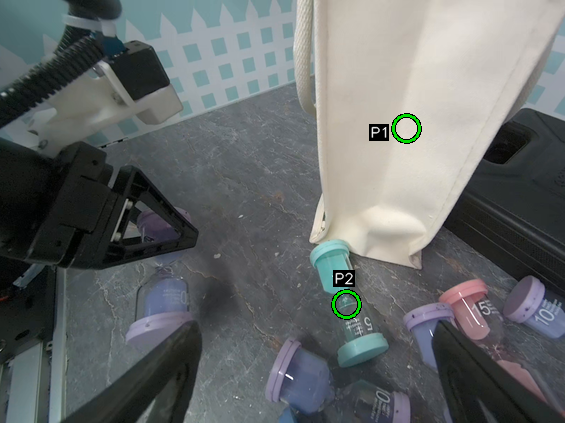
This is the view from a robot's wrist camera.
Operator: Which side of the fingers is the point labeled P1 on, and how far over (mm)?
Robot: right by 67 mm
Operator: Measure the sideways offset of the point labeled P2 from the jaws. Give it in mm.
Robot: right by 25 mm
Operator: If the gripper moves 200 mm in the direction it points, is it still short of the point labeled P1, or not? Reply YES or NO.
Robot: NO
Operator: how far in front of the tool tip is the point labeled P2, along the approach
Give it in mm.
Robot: 96 mm
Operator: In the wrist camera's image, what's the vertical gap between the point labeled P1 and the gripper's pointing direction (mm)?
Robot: up by 56 mm
